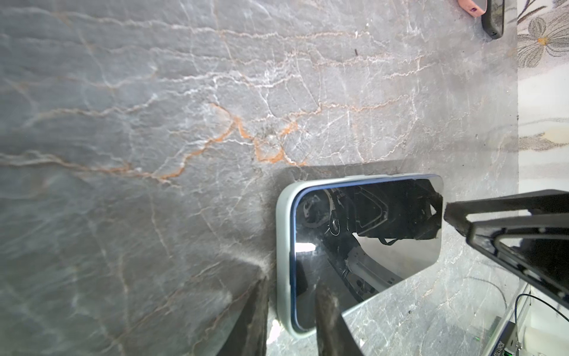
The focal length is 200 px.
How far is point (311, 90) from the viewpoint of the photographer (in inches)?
4.58

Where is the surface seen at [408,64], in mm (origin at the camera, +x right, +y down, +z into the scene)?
(103, -92, 176)

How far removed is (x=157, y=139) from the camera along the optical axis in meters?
0.075

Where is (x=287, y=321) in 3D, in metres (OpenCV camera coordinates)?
(-0.002, 0.066, 0.096)

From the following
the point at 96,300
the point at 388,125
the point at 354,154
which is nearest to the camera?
the point at 96,300

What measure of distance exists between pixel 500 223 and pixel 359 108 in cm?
11.2

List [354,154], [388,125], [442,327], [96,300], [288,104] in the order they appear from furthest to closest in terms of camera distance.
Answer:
[442,327], [388,125], [354,154], [288,104], [96,300]

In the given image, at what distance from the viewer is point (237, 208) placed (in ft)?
0.304

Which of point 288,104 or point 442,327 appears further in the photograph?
point 442,327

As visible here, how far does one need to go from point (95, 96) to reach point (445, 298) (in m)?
0.324

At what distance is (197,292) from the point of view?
0.273ft

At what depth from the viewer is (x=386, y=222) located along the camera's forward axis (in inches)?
5.19

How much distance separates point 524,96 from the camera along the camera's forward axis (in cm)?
48.3

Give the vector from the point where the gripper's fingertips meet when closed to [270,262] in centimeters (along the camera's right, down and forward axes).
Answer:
(-1.0, -0.9, 0.8)

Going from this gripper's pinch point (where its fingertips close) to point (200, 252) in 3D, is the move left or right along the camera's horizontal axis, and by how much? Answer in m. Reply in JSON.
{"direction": "left", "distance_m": 0.038}

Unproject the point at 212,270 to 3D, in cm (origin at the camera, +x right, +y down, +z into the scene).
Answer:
(-3.5, 3.9, 8.7)

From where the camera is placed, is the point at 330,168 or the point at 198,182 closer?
the point at 198,182

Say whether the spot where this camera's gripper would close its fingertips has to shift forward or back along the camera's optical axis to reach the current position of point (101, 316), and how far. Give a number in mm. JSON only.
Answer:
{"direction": "back", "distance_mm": 27}

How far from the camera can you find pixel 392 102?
0.533ft

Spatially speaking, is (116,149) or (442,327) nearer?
(116,149)

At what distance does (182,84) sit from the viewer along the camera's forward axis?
80 millimetres

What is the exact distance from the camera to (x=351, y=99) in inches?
5.31

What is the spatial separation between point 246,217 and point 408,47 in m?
0.194

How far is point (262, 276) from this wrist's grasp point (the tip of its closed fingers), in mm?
15

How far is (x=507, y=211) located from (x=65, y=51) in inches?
10.49

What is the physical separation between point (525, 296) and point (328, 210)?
27.36 inches

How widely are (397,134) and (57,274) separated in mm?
202
